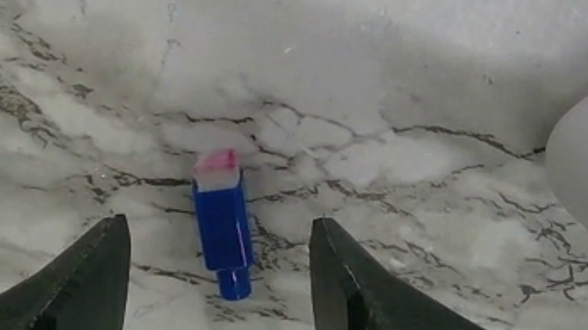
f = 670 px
Report the distance the blue pen at (218, 176) lies ahead of the fingertips along the gripper's heading. 2.0 cm
